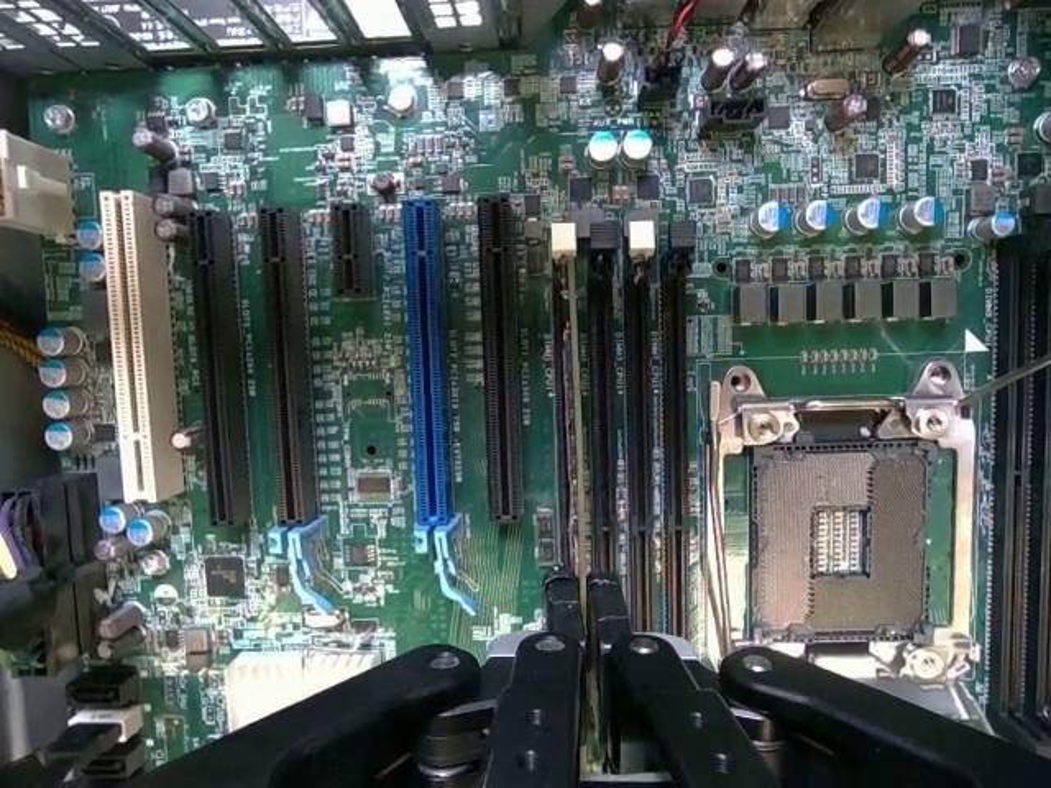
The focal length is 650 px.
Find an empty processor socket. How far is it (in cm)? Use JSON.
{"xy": [846, 532], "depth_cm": 18.4}
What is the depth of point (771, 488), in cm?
18.3
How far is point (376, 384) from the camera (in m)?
0.19
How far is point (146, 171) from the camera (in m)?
0.18
